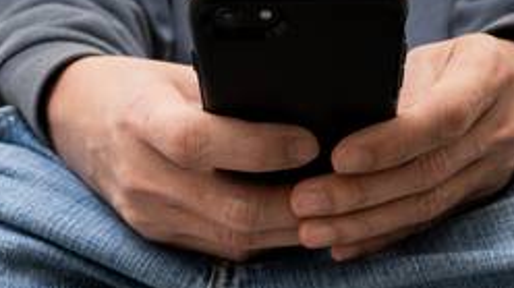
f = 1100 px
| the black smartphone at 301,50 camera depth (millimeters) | 353 |
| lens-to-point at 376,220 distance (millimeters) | 400 |
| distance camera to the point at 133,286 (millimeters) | 430 |
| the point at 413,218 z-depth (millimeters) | 406 |
